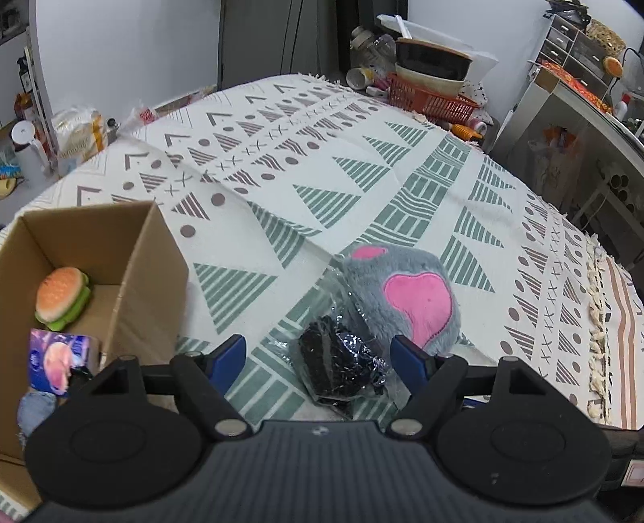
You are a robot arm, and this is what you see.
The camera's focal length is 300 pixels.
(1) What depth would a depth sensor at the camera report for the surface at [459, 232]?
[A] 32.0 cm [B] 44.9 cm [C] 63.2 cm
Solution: [A] 32.0 cm
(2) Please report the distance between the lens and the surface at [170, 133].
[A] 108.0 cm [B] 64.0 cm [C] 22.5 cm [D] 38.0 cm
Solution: [D] 38.0 cm
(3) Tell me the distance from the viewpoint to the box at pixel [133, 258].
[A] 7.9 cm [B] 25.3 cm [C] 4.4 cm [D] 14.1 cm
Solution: [D] 14.1 cm
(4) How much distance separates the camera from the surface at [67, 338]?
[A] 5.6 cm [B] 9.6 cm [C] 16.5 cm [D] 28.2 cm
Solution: [C] 16.5 cm
